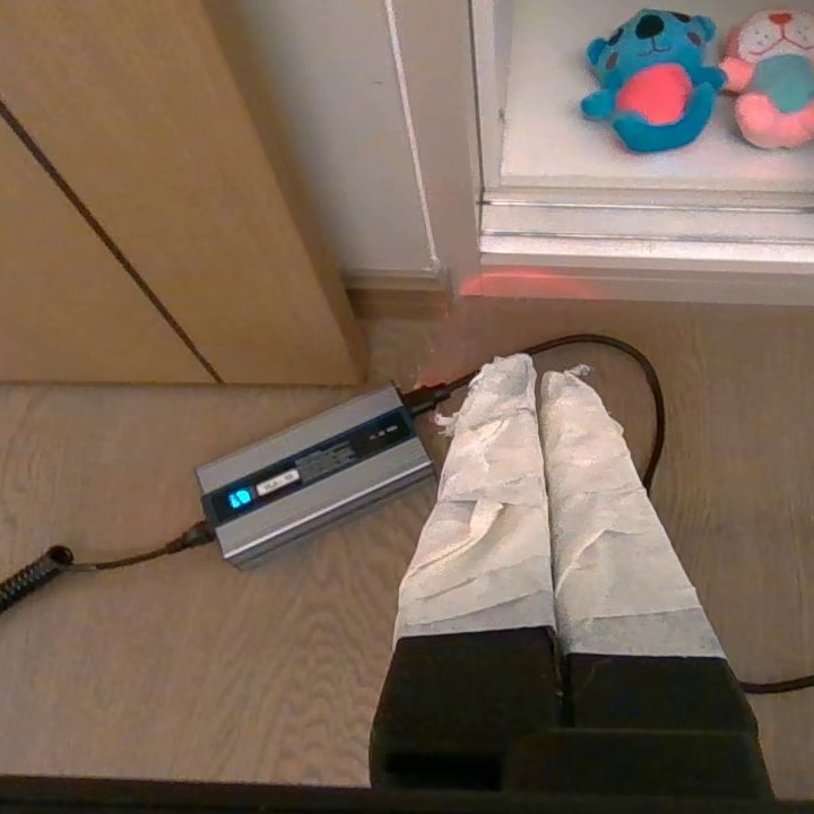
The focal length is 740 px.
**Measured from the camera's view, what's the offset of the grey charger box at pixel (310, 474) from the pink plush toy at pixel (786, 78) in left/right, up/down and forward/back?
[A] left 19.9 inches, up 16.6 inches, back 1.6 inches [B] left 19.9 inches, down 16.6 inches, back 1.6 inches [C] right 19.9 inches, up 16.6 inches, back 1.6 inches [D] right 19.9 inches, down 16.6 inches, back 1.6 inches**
[B] left 19.9 inches, down 16.6 inches, back 1.6 inches

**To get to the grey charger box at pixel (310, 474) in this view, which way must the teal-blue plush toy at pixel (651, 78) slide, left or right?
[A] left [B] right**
[A] left

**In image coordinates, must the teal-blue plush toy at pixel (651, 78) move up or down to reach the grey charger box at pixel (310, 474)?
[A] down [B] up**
[A] down

